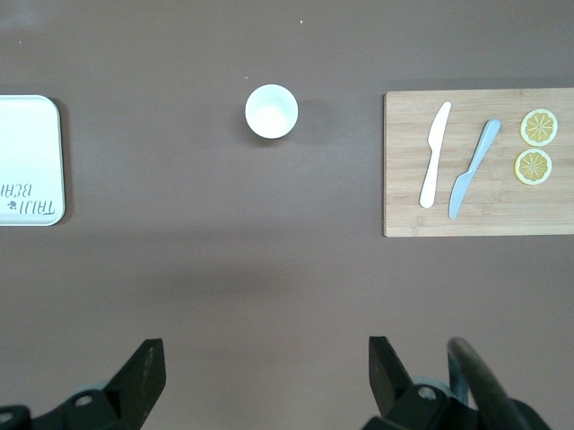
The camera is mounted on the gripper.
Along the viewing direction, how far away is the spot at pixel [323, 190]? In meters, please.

Approx. 0.589 m.

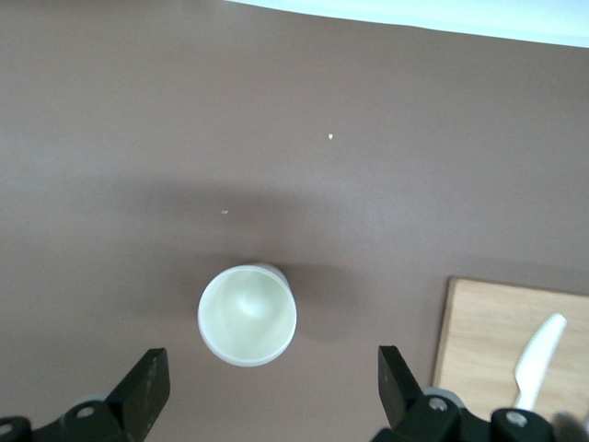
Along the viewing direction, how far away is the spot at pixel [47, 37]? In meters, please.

Approx. 0.354 m.

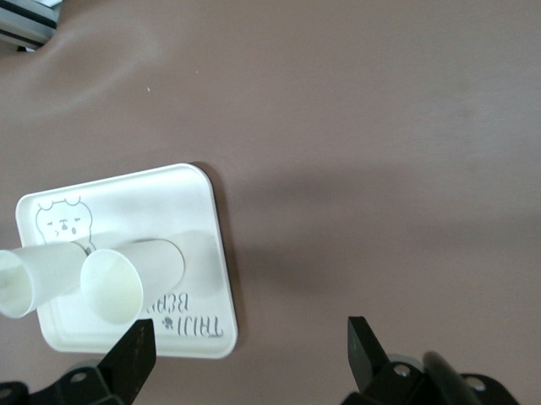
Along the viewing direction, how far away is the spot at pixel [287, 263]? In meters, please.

Approx. 0.338 m.

